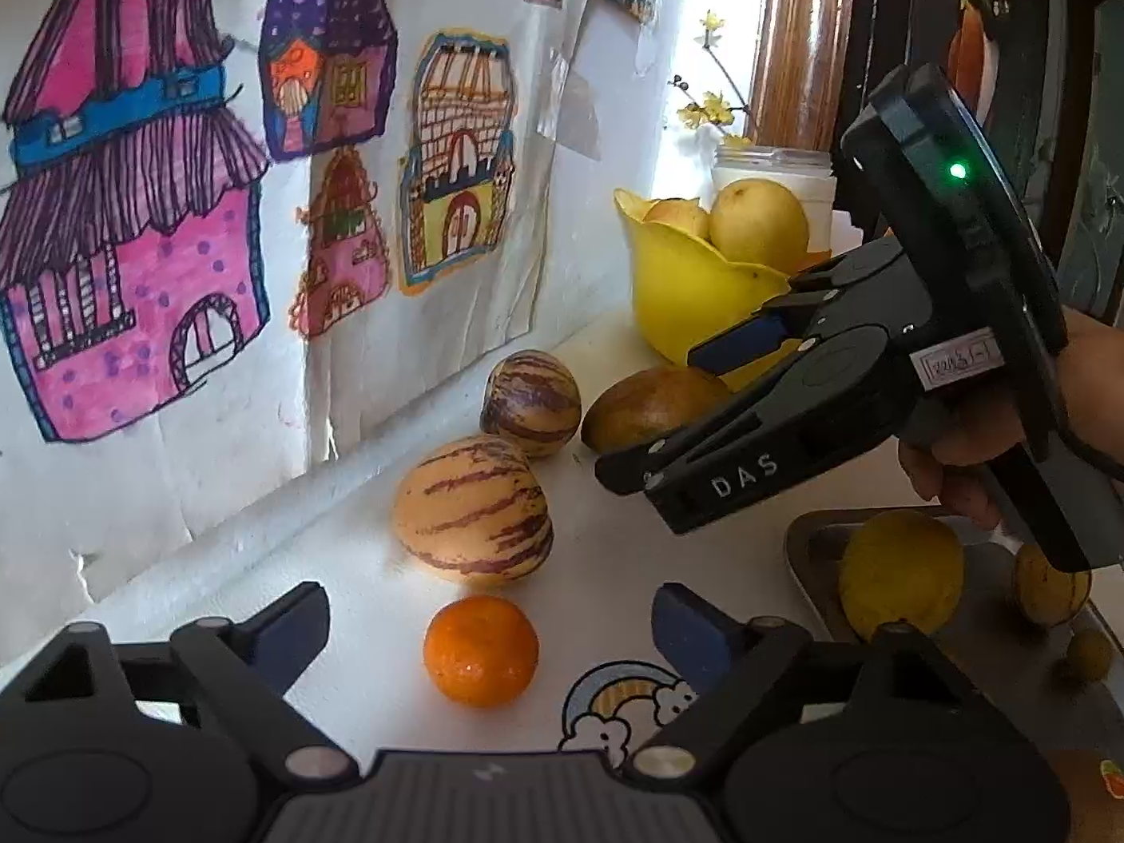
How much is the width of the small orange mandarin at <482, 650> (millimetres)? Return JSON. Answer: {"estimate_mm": 34}
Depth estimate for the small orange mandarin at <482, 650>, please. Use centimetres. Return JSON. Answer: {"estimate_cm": 15.8}
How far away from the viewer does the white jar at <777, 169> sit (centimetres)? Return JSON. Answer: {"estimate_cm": 29.0}
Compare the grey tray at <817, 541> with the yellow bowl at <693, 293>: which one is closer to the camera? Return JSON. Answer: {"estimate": "grey tray"}
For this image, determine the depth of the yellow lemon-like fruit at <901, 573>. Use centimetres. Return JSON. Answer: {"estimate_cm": 17.0}
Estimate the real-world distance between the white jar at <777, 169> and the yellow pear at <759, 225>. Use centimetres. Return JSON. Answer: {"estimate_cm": 6.3}
